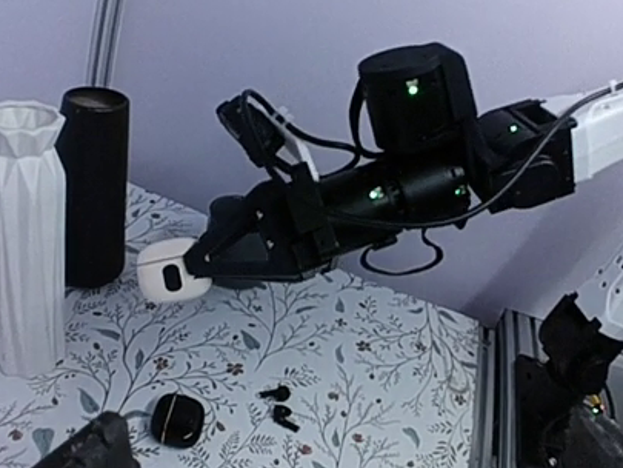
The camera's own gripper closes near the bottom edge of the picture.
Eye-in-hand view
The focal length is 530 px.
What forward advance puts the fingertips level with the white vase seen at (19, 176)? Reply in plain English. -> The forward distance from the fingertips along the approach axis to the white vase is 9.2 inches.
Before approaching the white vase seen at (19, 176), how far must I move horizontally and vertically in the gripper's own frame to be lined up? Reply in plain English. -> The alignment correction needed for the white vase seen at (19, 176) in the gripper's own frame is 9.4 inches to the left and 2.0 inches down.
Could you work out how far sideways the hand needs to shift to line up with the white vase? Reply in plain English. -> The left-right offset of the white vase with respect to the end effector is 9.4 inches to the left.
